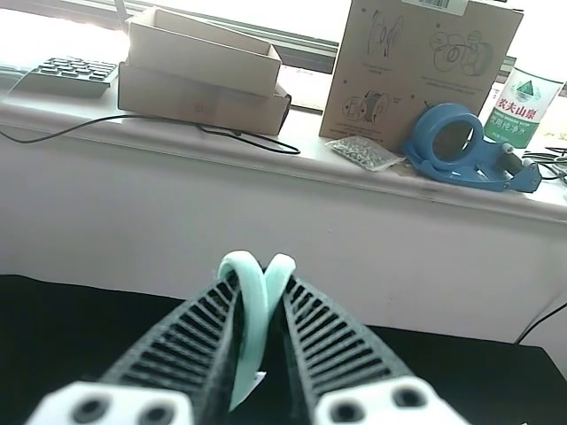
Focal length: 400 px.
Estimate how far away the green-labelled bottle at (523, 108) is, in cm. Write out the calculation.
Real size ≈ 6.7 cm
Edges: (499, 96), (542, 118)
Size in the image = √((542 − 499)² + (118 − 96)²) = 48 px
Distance = focal length × real size ÷ size in the image = 400 × 6.7 ÷ 48 = 55.8 cm
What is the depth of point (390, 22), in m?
0.455
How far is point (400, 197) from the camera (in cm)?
49.7
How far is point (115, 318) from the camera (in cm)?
55.7
